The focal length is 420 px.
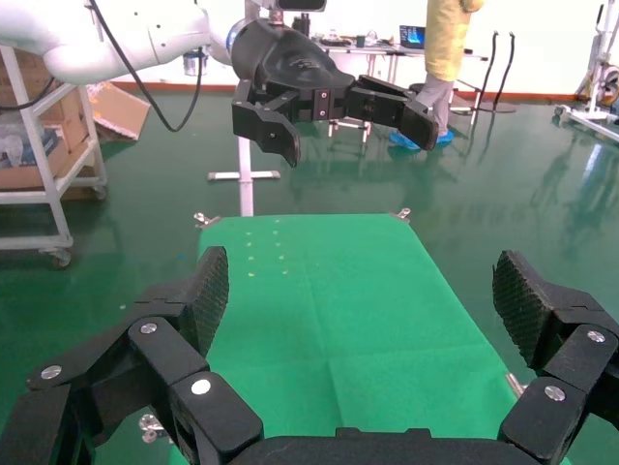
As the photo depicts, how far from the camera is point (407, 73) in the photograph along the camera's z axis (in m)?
3.503

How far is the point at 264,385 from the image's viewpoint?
2.354 feet

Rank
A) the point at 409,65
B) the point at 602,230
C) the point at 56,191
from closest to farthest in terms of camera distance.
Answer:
the point at 56,191 → the point at 602,230 → the point at 409,65

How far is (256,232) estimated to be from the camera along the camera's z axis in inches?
44.47

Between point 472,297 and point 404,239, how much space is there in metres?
0.755

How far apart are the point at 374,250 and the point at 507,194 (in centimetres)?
172.1

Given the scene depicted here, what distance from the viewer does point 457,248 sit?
1.961m

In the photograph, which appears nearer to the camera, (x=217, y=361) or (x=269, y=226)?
(x=217, y=361)

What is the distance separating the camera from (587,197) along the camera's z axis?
7.864 ft

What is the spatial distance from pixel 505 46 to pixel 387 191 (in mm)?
2463

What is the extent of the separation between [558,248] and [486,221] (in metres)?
0.366

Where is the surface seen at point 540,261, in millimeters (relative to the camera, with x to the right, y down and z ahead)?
(1064, 131, 1871)

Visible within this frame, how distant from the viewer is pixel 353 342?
0.790 meters

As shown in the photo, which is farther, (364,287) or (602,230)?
(602,230)

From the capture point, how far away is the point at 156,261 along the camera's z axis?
174.1 centimetres

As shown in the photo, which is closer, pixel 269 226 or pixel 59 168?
pixel 269 226

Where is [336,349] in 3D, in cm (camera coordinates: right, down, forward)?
(5.0, 21.6, 77.7)

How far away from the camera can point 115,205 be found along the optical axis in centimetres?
212.4

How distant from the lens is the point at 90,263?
5.671 feet

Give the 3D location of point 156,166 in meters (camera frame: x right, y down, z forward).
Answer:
(-0.885, -0.384, 2.512)

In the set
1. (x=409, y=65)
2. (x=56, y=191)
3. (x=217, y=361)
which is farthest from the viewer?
(x=409, y=65)

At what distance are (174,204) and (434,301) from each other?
1.582m

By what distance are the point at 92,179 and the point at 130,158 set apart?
0.528m
